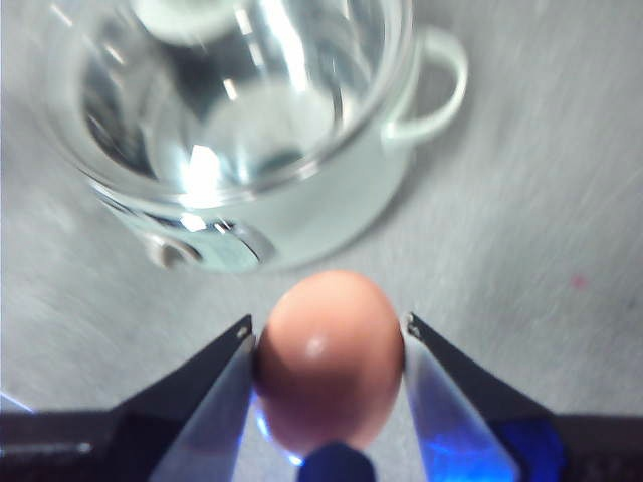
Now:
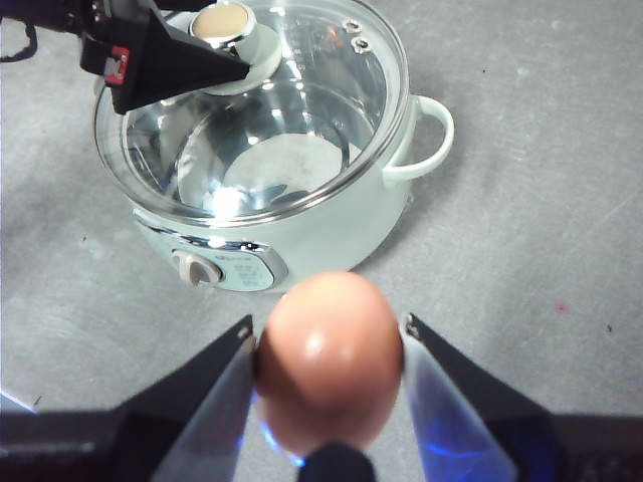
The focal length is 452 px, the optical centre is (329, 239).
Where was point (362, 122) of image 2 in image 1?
[356, 66]
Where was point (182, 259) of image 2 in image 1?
[153, 242]
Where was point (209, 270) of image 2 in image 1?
[185, 254]
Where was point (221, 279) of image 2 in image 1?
[200, 262]
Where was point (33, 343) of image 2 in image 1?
[5, 326]
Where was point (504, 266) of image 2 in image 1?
[517, 235]
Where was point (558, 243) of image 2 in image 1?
[577, 208]
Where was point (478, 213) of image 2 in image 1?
[488, 174]
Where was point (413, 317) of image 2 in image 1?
on the gripper
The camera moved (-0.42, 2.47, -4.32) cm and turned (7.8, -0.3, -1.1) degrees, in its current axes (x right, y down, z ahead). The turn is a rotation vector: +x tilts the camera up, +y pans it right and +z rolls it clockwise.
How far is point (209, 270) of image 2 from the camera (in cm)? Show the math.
In image 1: (185, 254)
Lens distortion: small
Without the rotation = (185, 254) rotated by (-7.8, 0.3, 1.1) degrees = (185, 313)
Shift in y = 313 − 270 = 43 px
Pixels from centre = 313 − 239 = 74 px
Depth = (focal length × move down − pixels from centre × move ahead) / shift = (452 × 2.47 − 74 × (-4.32)) / 43 = (1116.44 − (-319.68)) / 43 = 1436.12 / 43 = 33.4 cm
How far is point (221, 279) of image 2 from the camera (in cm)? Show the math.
In image 1: (200, 262)
Lens distortion: small
Without the rotation = (200, 262) rotated by (-7.8, 0.3, 1.1) degrees = (199, 322)
Shift in y = 322 − 279 = 43 px
Pixels from centre = 322 − 239 = 83 px
Depth = (focal length × move down − pixels from centre × move ahead) / shift = (452 × 2.47 − 83 × (-4.32)) / 43 = (1116.44 − (-358.56)) / 43 = 1475 / 43 = 34.3 cm
